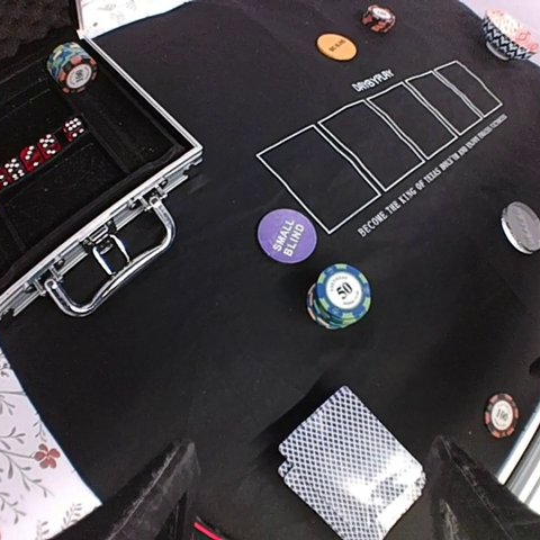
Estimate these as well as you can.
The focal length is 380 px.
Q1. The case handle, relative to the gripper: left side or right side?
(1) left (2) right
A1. 1

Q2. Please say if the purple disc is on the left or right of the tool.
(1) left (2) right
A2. 1

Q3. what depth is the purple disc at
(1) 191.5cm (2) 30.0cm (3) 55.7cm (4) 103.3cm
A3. 2

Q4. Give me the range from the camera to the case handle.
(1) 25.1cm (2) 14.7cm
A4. 1

